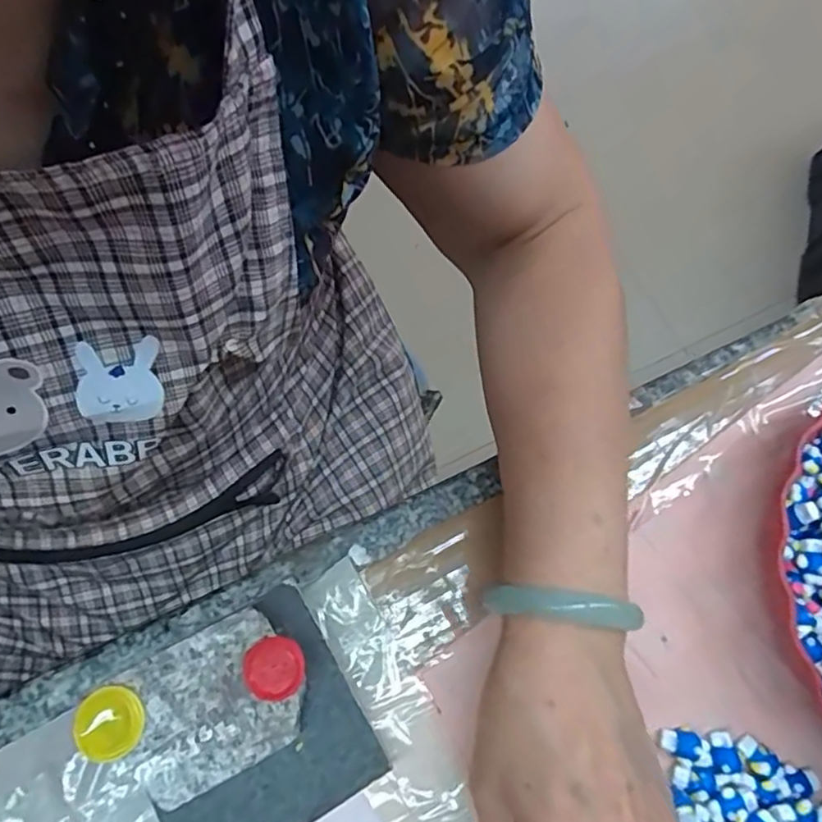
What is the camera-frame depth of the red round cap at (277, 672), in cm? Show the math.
Edges: (273, 635), (273, 701)
Physical size across the line of sight ≈ 2.9 cm
Apparent size = 701 - 635 = 66 px
Focal length ≈ 640 px
Distance = focal length * physical size / apparent size = 640 * 2.9 / 66 = 28.1 cm
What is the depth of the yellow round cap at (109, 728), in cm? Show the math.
Edges: (108, 685), (108, 762)
Physical size across the line of sight ≈ 3.3 cm
Apparent size = 762 - 685 = 77 px
Distance = focal length * physical size / apparent size = 640 * 3.3 / 77 = 27.4 cm
